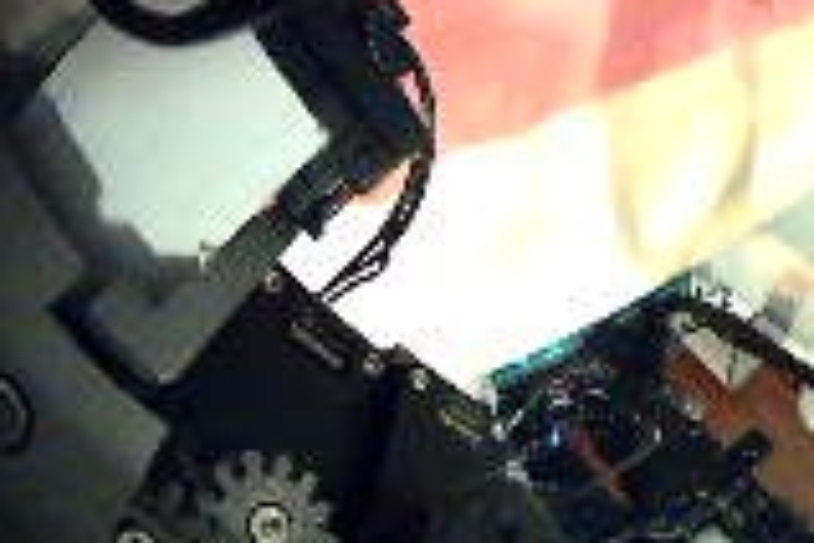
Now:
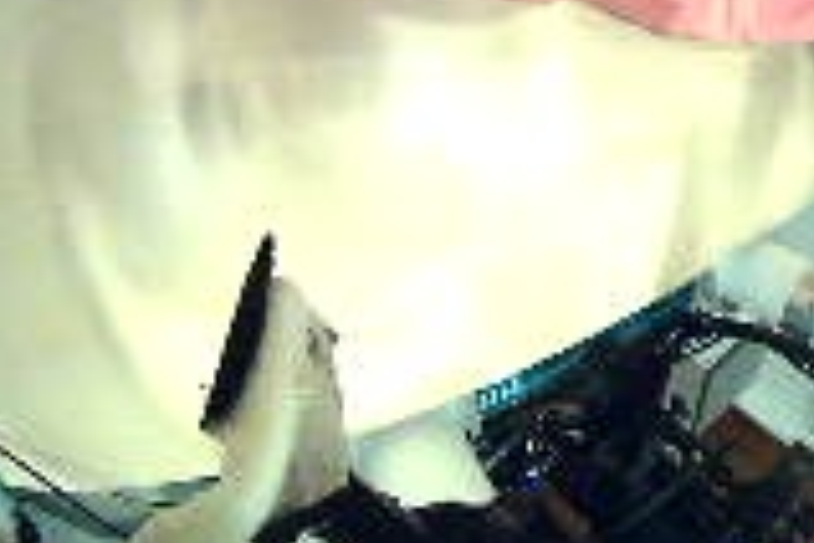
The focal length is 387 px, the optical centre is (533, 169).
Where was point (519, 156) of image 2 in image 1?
[489, 218]
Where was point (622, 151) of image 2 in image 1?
[583, 196]
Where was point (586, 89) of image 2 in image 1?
[540, 159]
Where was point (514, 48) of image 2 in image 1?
[470, 146]
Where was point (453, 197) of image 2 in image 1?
[441, 253]
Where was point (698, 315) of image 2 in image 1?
[701, 296]
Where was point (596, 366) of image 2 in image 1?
[600, 343]
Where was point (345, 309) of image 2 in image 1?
[378, 330]
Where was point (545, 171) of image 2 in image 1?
[513, 224]
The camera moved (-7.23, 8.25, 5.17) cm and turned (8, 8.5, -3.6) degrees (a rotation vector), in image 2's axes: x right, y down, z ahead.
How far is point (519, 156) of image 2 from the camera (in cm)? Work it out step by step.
In image 1: (489, 218)
Lens distortion: small
Corrected for the turn = (489, 218) rotated by (-8, -8.5, 3.6) degrees = (422, 272)
Shift in y = 272 - 156 = 116 px
Pixels from centre = 272 - 169 = 103 px
Depth = (focal length · move down - pixels from centre · move ahead) / shift = (387 · 8.25 - 103 · 5.17) / 116 = (3192.75 - 532.51) / 116 = 2660.24 / 116 = 22.9 cm
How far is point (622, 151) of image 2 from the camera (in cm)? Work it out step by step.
In image 1: (583, 196)
Lens distortion: small
Corrected for the turn = (583, 196) rotated by (-8, -8.5, 3.6) degrees = (522, 252)
Shift in y = 252 - 151 = 101 px
Pixels from centre = 252 - 169 = 83 px
Depth = (focal length · move down - pixels from centre · move ahead) / shift = (387 · 8.25 - 83 · 5.17) / 101 = (3192.75 - 429.11) / 101 = 2763.64 / 101 = 27.4 cm
